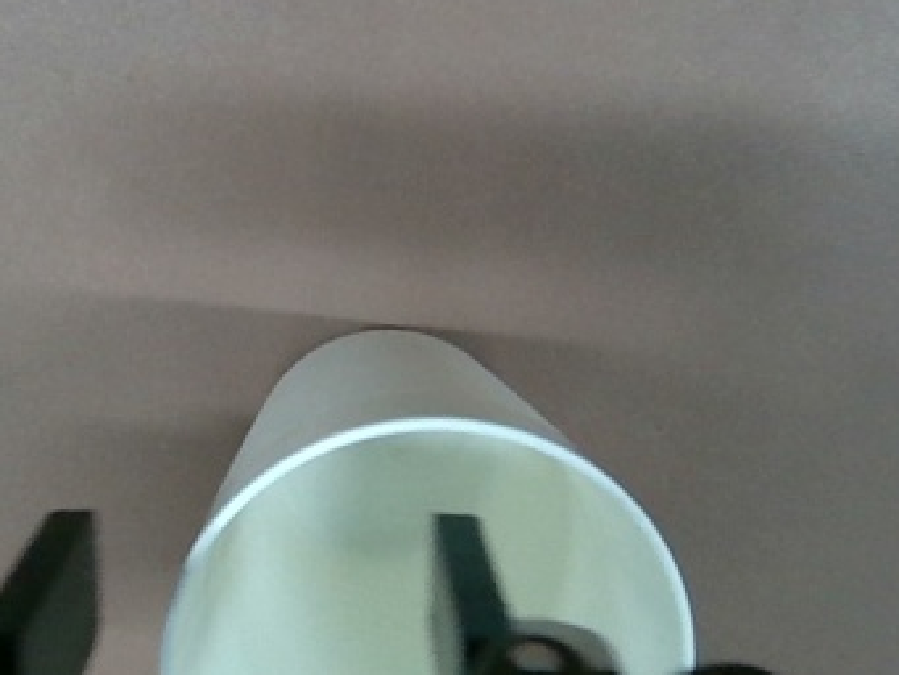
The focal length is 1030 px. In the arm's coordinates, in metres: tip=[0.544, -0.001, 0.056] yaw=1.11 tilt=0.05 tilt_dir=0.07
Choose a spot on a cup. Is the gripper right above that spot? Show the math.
Cup: pixel (296, 665)
Where the gripper would land: (271, 458)
Error right in the image ~ 0.005 m
Error up in the image ~ -0.026 m
Image right, in the arm's axes = (cos(yaw), sin(yaw)) = (cos(1.11), sin(1.11)) = (0.445, 0.896)
Image up, in the arm's axes = (-sin(yaw), cos(yaw)) = (-0.896, 0.445)
Move = error right * image right + error up * image up = 0.005 * (0.445, 0.896) + (-0.026) * (-0.896, 0.445) = (0.026, -0.007) m
New position = tip + move = (0.544, -0.001) + (0.026, -0.007) = (0.570, -0.008) m
Length of the move = sqrt(0.026**2 + (-0.007)**2) = 0.027 m
Lined up (within 0.02 m)? 0.027 >= 0.02, so no
